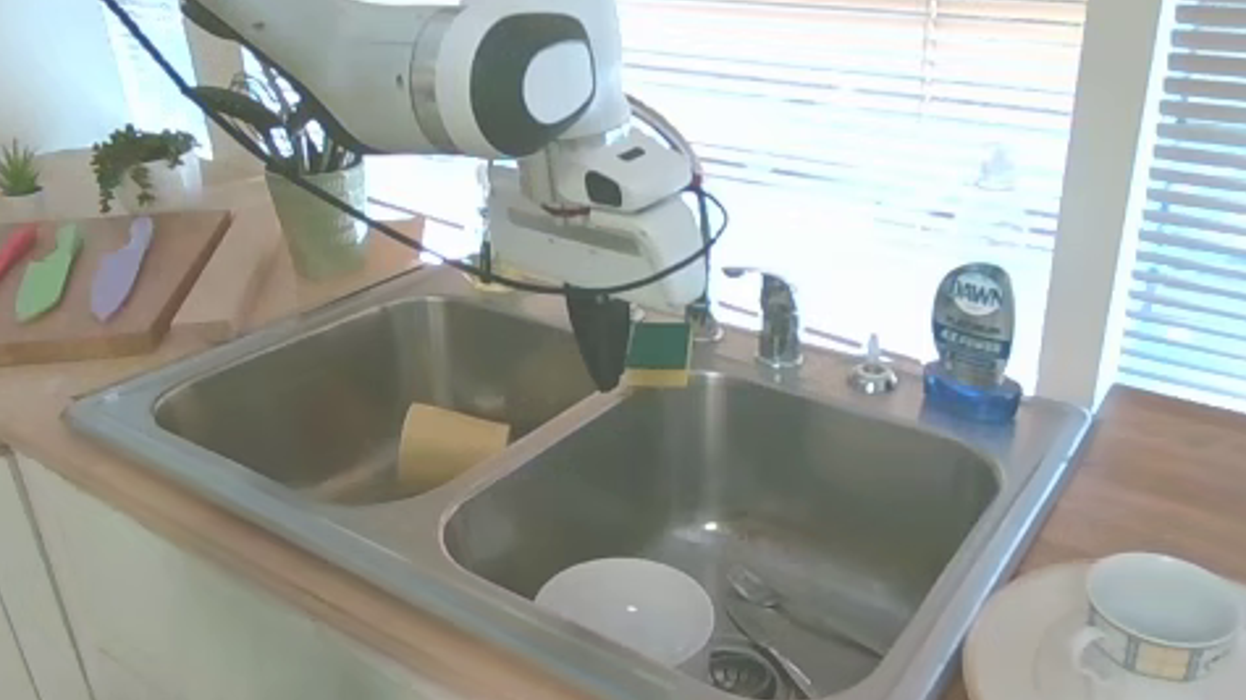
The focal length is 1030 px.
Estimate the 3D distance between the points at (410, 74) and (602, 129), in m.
0.14
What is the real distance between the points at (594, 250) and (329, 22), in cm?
23.4
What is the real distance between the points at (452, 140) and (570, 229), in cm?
15.7
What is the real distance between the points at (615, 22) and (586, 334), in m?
0.24
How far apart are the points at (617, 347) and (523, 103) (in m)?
0.26
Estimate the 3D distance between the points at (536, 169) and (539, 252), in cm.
9.7
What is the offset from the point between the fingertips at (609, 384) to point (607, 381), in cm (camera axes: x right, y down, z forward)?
-0.1, -0.3, -1.8
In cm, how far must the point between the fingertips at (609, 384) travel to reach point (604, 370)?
2.5
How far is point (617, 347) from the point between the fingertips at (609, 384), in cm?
4.1
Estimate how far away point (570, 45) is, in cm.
63.2
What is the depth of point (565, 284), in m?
0.81
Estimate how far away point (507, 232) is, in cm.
81.8
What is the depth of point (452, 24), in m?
0.61
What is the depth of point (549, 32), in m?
0.62
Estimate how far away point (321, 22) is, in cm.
62.6
